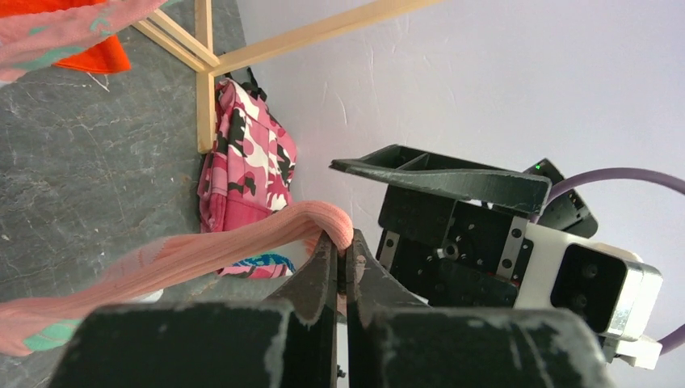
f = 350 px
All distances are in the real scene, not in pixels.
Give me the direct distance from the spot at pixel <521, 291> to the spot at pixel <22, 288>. I get 37.2 cm.
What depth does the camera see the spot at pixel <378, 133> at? The spot at pixel <378, 133> sits about 70.0 cm away.
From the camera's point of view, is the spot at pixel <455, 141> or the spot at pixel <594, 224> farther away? Looks like the spot at pixel <455, 141>.
